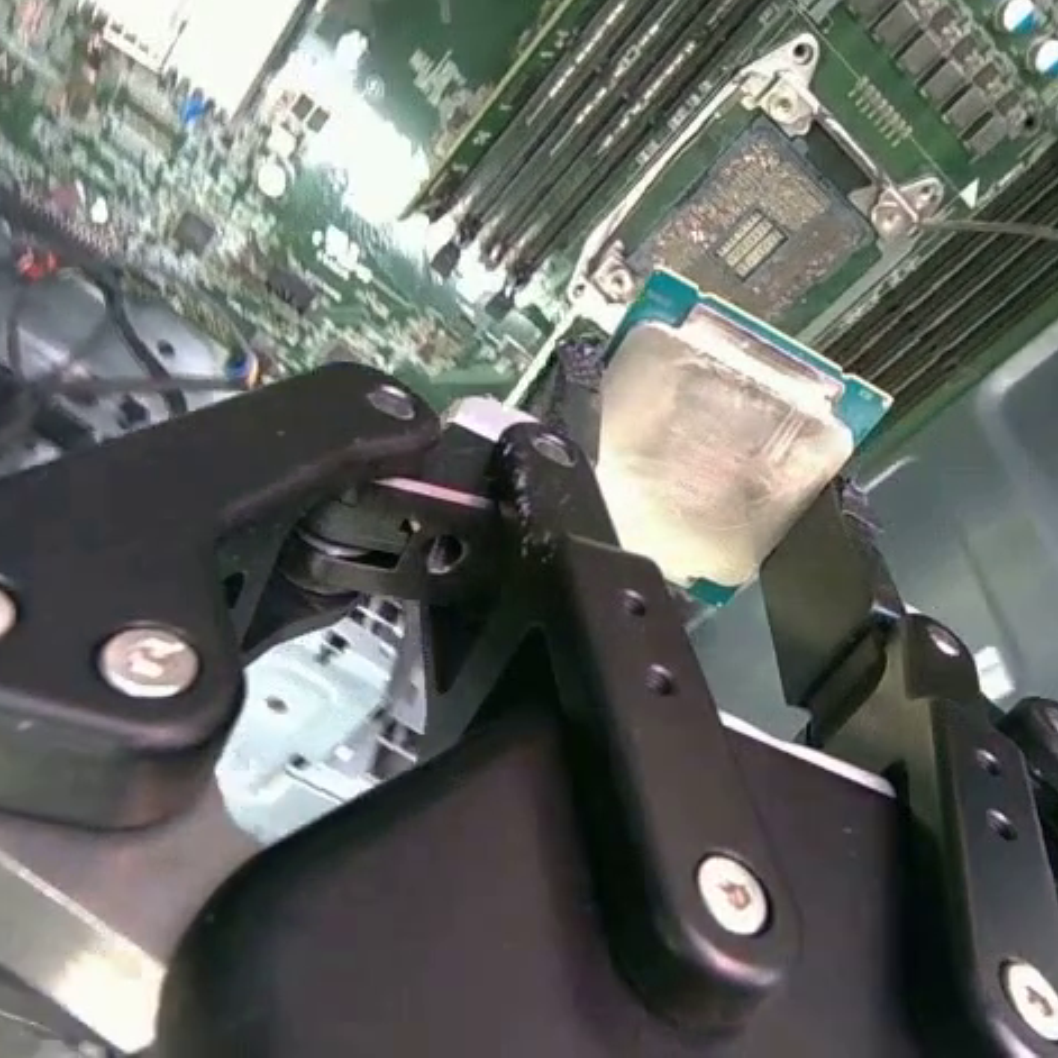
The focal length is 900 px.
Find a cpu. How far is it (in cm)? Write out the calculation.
Location: (715, 427)
Edge pixels: (599, 382), (805, 506)
Size in pixels = sqrt((805 - 599)**2 + (506 - 382)**2) = 240 px
Real size ~ 4.1 cm
Distance from the camera = focal length * real size / size in pixels = 900 * 4.1 / 240 = 15.4 cm
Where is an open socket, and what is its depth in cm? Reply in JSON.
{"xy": [778, 223], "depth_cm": 26.8}
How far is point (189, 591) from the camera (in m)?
0.067
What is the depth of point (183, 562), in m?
0.069
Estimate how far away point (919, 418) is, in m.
0.308
